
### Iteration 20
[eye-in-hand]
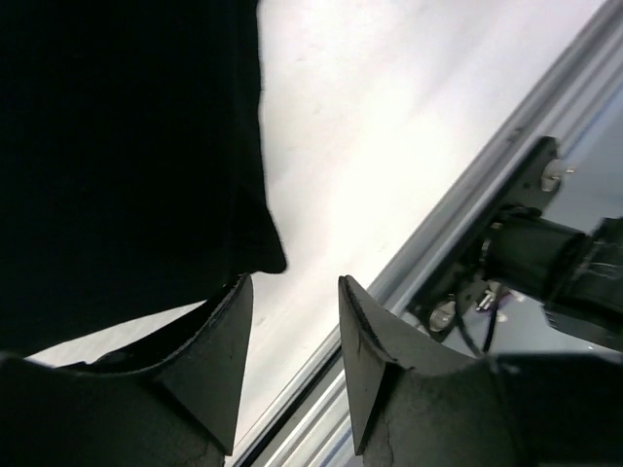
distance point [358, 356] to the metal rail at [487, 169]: 266mm
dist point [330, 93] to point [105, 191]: 117mm
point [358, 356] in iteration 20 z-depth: 94mm

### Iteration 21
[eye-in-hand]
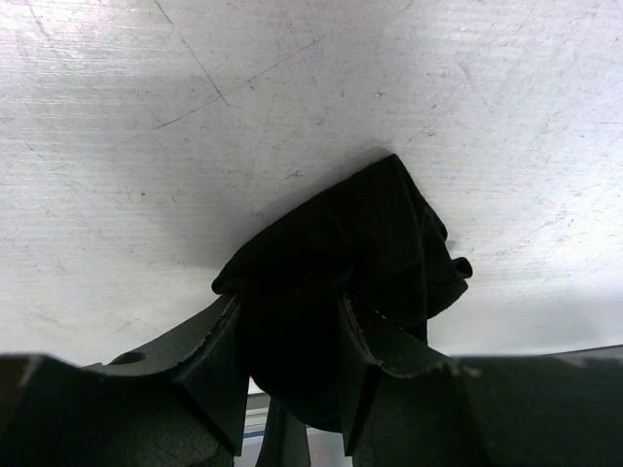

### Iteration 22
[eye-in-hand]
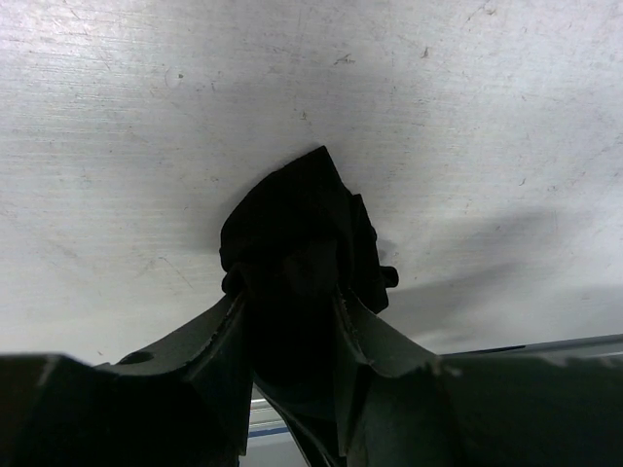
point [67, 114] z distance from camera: 105mm
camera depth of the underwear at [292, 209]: 132mm

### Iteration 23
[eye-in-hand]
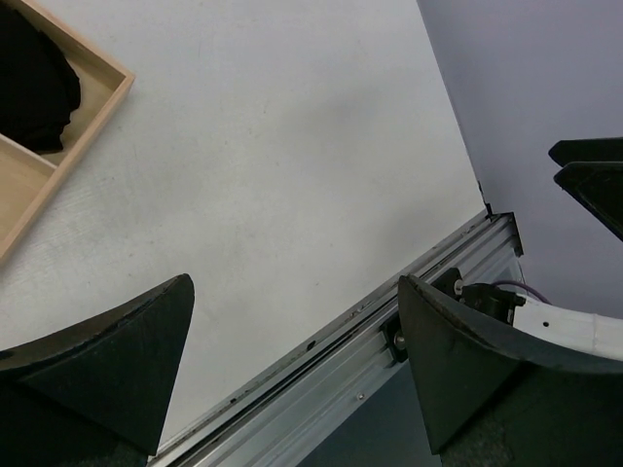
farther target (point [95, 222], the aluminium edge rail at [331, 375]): the aluminium edge rail at [331, 375]
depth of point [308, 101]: 529mm
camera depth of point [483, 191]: 806mm
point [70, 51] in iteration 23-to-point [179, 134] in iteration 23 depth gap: 71mm
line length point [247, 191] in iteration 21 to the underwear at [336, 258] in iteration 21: 39mm
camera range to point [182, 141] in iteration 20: 145mm
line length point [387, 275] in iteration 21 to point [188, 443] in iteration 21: 90mm
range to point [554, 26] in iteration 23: 601mm
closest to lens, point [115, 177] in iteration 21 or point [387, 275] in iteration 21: point [115, 177] in iteration 21
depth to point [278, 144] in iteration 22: 125mm
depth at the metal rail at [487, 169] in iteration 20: 308mm
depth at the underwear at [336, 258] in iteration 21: 134mm
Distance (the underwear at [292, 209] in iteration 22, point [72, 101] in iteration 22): 71mm
